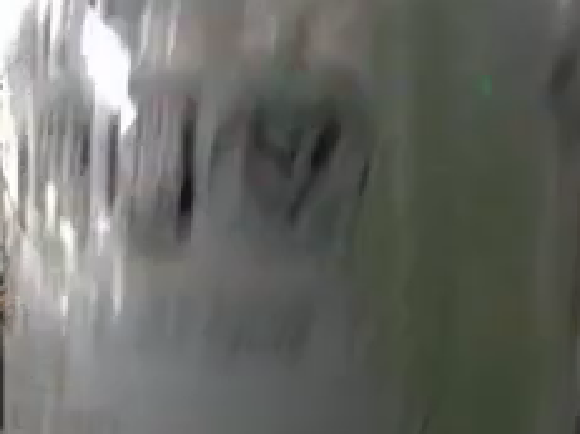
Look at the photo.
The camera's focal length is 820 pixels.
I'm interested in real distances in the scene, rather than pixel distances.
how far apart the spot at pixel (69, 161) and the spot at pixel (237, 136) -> 1.6 centimeters
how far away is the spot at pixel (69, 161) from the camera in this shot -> 7.3 centimeters
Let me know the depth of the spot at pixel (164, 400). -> 7.0 centimeters
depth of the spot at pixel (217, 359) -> 6.9 centimeters
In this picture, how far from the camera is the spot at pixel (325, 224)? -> 6.9 centimeters
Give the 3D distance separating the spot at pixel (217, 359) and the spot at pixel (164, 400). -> 0.6 centimeters
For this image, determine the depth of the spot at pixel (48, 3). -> 7.4 centimeters
